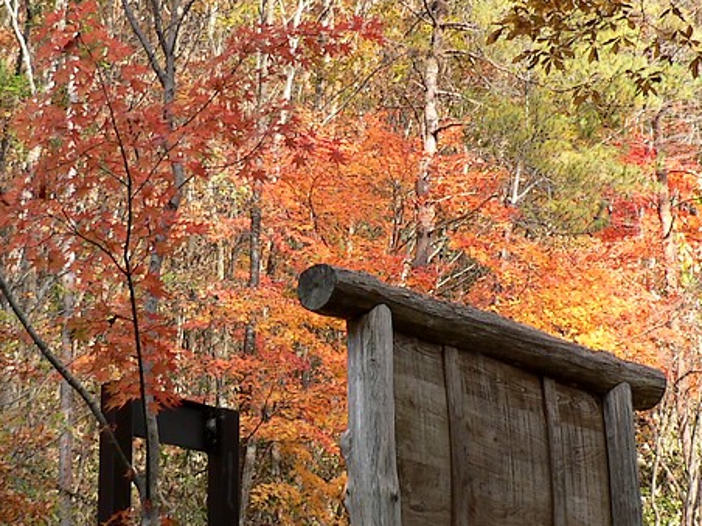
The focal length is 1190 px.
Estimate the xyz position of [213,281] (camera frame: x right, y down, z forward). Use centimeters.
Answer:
(-149, 20, 1306)

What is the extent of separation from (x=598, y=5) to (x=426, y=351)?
228cm

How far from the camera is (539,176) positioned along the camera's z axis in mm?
18427

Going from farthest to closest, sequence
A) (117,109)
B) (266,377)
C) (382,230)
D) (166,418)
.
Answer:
(382,230) → (266,377) → (166,418) → (117,109)

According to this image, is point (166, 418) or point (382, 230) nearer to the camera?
point (166, 418)

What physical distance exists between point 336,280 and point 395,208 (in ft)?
27.7

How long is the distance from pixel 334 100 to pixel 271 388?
20.2ft

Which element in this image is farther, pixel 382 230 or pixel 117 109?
pixel 382 230

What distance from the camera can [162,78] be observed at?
443 cm

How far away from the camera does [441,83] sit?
15.3 meters

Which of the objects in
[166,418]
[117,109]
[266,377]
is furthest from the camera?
[266,377]

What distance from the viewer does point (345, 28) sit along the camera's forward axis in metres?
7.97

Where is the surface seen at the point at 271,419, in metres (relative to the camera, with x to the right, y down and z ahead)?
(-0.76, 1.50, 11.47)

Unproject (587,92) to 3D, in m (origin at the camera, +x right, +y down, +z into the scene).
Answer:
(1.37, -0.99, 6.85)

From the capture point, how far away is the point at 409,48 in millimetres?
14652

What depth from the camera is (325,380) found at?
11817 mm

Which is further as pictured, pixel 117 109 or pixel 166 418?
pixel 166 418

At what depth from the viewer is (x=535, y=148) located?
17218 millimetres

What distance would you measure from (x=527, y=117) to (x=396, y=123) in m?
1.89

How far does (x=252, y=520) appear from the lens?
1269cm

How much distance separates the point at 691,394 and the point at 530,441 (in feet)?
30.5

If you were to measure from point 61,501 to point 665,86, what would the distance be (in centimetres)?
1078

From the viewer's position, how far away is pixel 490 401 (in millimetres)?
5637
